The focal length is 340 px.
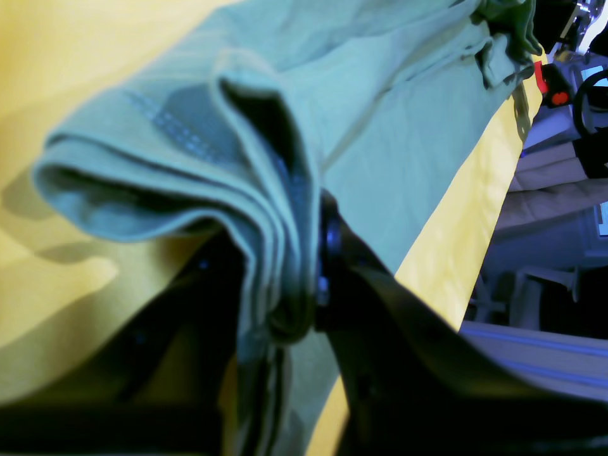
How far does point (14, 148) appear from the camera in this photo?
3.63 inches

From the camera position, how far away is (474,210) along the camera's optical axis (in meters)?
0.339

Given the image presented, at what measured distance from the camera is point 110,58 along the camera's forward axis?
0.113m

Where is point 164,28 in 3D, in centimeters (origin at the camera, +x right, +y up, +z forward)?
(-5.2, 7.5, 12.7)

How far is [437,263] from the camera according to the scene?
27.9cm

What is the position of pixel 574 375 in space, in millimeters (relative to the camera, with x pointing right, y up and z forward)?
(237, -130, 312)

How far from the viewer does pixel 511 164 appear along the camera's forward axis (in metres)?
0.439

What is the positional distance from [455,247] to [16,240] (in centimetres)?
29.9

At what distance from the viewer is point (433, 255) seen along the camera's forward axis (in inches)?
10.71

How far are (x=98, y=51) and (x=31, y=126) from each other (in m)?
0.035

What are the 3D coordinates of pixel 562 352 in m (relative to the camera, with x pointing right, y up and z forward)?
(0.239, -0.116, 0.329)

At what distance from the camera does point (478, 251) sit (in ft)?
1.117

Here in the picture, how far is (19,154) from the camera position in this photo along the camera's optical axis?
9.2 cm

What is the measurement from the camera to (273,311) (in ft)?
0.326

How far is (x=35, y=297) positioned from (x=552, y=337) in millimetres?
412
